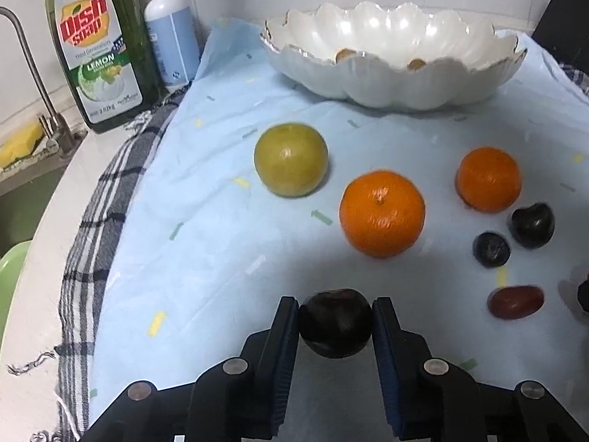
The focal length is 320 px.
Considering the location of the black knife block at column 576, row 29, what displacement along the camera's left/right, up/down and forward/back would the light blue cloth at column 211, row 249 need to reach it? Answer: right: 0.467 metres, then up: 0.333 metres, then forward: 0.162 metres
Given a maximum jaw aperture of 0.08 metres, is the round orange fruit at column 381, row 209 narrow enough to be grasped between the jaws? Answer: yes
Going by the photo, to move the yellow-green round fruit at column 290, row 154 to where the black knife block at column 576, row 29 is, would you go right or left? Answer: right
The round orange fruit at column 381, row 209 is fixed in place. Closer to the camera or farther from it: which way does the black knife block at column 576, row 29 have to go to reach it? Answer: closer
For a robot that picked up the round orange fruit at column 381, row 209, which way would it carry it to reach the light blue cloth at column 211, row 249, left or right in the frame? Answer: left
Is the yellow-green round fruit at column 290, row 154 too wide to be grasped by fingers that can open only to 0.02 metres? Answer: yes
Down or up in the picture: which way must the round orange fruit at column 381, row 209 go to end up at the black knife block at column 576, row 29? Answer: up
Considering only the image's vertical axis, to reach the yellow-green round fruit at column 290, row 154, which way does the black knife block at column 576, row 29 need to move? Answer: down
